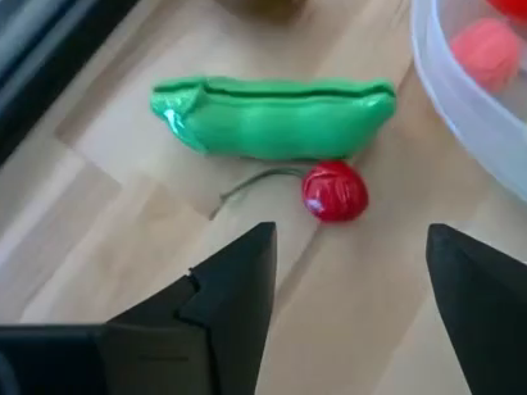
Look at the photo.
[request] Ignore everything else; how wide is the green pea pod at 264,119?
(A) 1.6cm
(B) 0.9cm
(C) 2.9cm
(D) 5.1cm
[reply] (C)
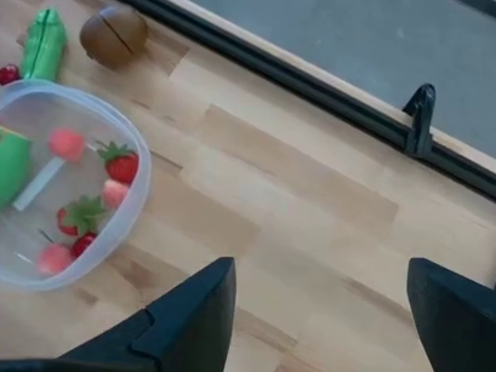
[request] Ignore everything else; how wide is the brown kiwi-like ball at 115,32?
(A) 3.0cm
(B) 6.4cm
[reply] (B)
